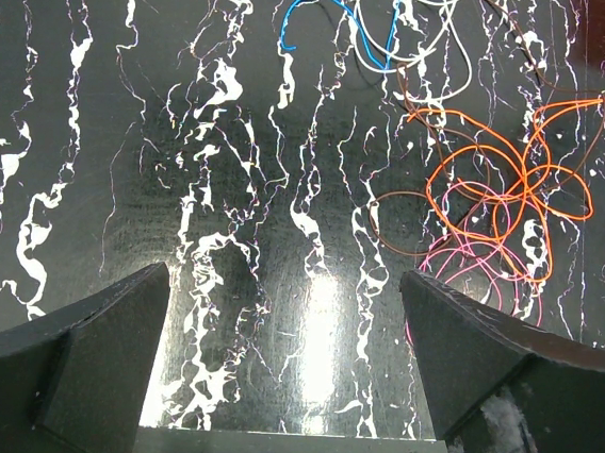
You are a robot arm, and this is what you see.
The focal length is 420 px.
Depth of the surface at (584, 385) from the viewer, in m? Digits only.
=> 0.062
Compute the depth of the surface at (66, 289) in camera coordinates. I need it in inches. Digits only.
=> 12.7
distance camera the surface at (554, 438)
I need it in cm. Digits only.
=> 6.9
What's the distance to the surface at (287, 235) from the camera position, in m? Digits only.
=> 0.355
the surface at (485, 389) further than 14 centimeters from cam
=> no
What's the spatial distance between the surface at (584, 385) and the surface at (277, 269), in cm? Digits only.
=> 29.6
